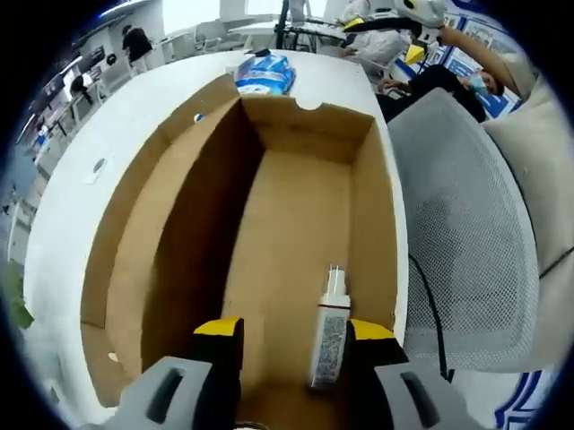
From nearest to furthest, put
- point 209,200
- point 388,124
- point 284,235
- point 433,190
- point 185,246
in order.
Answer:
point 185,246, point 209,200, point 284,235, point 433,190, point 388,124

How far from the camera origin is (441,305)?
6.55 inches

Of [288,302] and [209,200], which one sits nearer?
[209,200]

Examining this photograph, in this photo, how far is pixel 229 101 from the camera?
16.8cm

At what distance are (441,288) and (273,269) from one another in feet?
0.679

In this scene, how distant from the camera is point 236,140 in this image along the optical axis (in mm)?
181

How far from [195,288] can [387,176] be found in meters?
0.189

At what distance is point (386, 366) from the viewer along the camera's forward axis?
5.4cm

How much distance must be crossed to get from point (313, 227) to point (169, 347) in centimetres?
18.3

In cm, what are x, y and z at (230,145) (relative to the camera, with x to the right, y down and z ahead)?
(-6.8, -9.1, 17.1)

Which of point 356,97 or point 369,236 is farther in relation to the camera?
point 356,97

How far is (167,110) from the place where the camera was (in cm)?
28.3

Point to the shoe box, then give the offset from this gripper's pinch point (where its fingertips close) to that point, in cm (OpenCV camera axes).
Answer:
(296,224), offset (0.3, -6.1, 8.3)

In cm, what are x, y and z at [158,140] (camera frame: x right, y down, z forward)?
(-21.1, -14.4, 20.6)

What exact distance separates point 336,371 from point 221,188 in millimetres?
202

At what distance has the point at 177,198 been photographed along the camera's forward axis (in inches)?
4.43

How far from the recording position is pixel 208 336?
7.7 centimetres

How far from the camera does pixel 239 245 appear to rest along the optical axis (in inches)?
7.57
